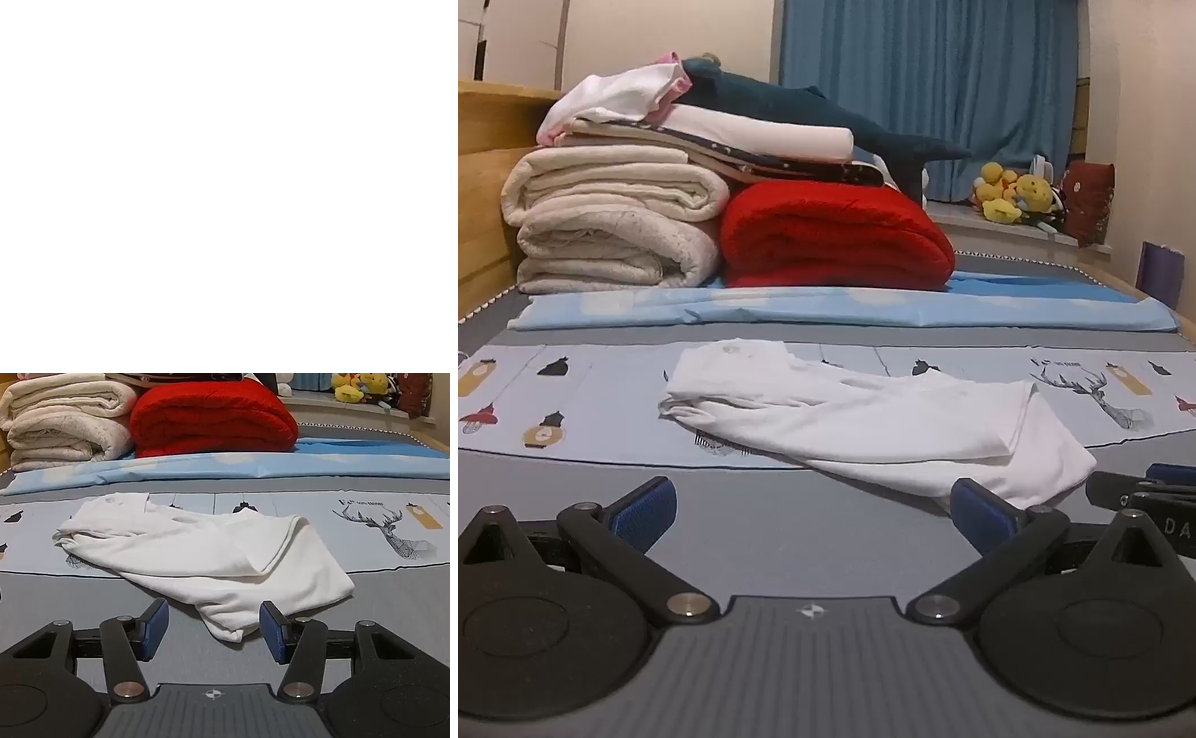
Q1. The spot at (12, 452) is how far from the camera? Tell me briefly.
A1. That's 977 millimeters.

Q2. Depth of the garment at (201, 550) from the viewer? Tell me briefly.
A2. Approximately 448 millimeters.

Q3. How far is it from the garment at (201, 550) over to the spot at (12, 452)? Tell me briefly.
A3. roughly 1145 millimeters

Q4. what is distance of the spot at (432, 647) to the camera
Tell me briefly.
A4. It's 306 millimeters away.

